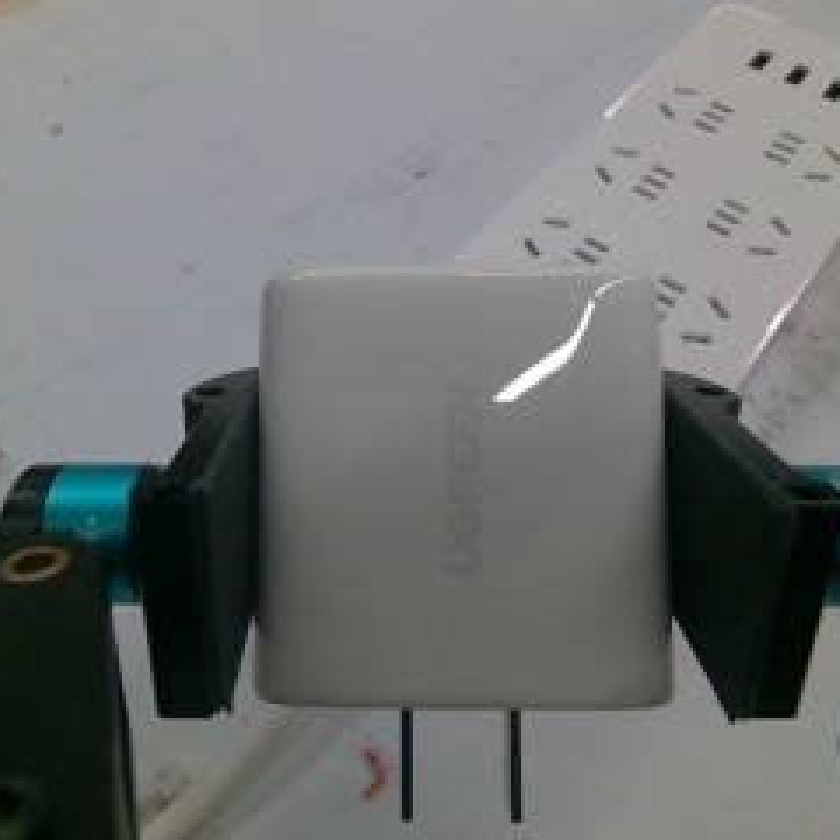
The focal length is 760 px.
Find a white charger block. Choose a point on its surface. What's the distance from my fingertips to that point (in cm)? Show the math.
Where the fingertips would meet: at (450, 470), depth ≈ 11.4 cm
White charger block: at (463, 526), depth ≈ 9.2 cm
Ahead = object depth - fingertip depth = 9.2 - 11.4 = -2.2 cm
Right of the fingertips ≈ 0.0 cm
Down from the fingertips ≈ 0.5 cm
Distance = sqrt(ahead^2 + right^2 + down^2) = sqrt((-2.2)^2 + 0.0^2 + 0.5^2) = 2.3 cm
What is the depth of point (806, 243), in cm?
22.6
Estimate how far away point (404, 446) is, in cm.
9.4
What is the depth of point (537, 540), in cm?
9.1
